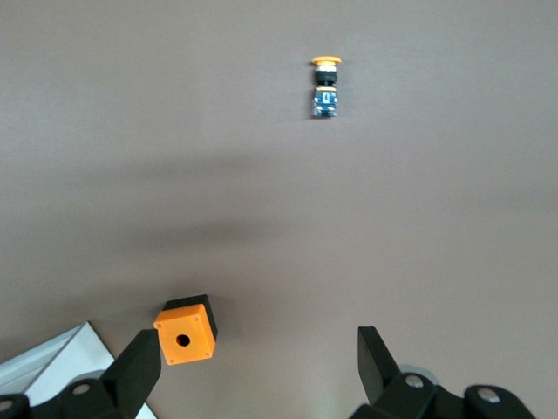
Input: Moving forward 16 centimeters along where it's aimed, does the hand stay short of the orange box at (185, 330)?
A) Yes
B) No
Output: A
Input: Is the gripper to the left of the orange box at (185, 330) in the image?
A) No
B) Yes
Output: A
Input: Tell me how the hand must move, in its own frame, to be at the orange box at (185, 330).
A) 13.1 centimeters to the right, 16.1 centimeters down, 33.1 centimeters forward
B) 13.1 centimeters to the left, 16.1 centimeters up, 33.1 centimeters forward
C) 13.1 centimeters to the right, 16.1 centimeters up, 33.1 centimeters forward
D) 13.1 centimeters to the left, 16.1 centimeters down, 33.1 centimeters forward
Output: D
